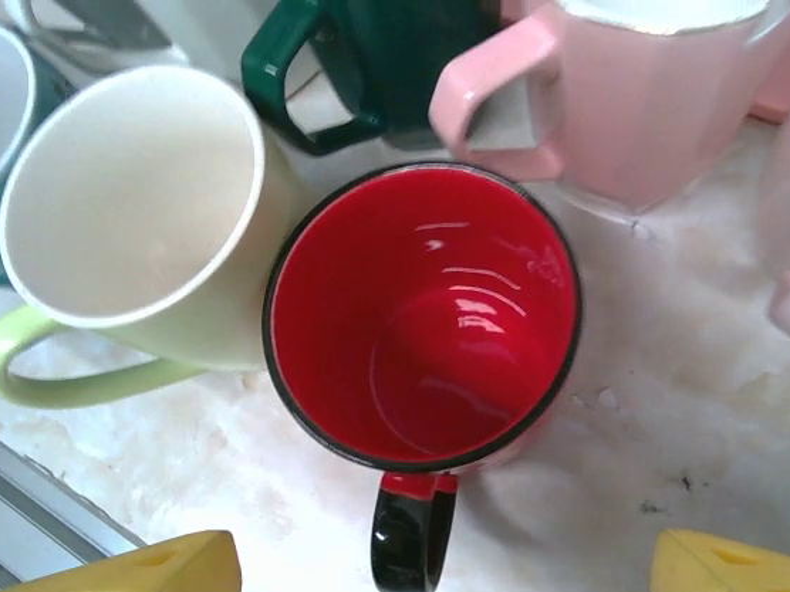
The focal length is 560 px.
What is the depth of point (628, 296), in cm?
22.9
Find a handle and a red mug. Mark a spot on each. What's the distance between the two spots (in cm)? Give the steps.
Handle: pixel (417, 503), depth ≈ 14.6 cm
Red mug: pixel (422, 305), depth ≈ 22.8 cm
Offset in the image plane ≈ 5.7 cm
Depth offset = 22.8 − 14.6 = 8.2 cm
Distance = √(offset in the image plane² + depth offset²) = √(5.7² + 8.2²) = 10.0 cm
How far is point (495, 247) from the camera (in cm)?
18.8
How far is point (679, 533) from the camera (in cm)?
8.7
